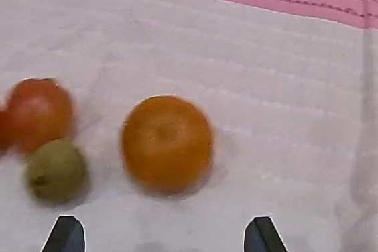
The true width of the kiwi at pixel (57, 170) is 2.6 centimeters.
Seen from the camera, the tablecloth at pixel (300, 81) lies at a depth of 20.5 centimeters.
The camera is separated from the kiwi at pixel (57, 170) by 15.6 centimeters.
